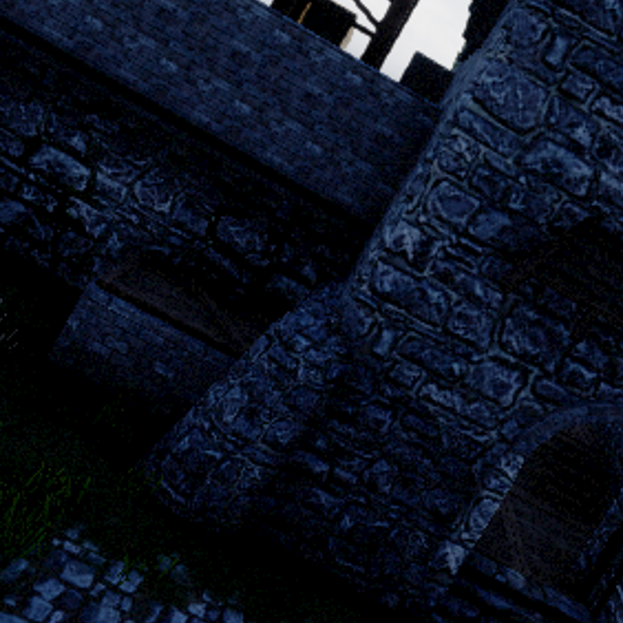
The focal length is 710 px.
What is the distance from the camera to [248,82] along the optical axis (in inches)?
508

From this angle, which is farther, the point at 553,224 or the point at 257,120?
the point at 257,120

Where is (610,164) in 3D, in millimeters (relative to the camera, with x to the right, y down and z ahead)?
(4339, -2116, 9536)

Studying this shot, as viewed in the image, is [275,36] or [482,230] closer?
[482,230]

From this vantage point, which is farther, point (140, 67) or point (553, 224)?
point (140, 67)

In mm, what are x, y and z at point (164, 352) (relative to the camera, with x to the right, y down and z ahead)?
(-2302, 551, 12486)

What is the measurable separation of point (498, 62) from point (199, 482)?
7.22 m

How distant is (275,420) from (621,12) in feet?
25.0

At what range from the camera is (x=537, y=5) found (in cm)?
909

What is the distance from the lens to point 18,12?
1308 cm

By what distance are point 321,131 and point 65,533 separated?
744 cm

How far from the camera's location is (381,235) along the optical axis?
10.7 metres

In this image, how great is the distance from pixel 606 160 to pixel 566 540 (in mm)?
8631

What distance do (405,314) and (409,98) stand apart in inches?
176

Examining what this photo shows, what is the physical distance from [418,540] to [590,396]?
3374 mm

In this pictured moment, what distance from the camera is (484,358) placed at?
10606 mm

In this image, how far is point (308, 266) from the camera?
1425cm

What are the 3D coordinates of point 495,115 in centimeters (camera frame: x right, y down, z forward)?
(263, -280, 956)

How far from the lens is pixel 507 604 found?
12.0m

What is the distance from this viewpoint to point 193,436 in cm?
1095

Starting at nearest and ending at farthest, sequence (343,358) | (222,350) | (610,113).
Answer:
(610,113) < (343,358) < (222,350)

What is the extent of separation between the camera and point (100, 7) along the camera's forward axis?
12862 mm

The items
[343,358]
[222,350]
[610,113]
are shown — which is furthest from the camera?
[222,350]
